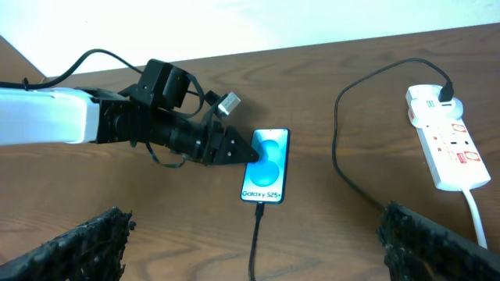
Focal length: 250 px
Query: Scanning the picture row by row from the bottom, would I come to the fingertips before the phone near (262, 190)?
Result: Yes.
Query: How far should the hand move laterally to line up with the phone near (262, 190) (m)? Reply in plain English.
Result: In the left-right direction, the phone is displaced from the claw by 0.025 m to the right.
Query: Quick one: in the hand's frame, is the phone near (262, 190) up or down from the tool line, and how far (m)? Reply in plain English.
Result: The TCP, moving up or down in the end effector's frame to center on the phone near (262, 190), needs to go 0.195 m down.
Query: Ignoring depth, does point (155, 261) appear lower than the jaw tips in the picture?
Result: Yes.
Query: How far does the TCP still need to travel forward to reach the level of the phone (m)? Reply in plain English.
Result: The approach depth from the fingertips to the phone is about 0.298 m.
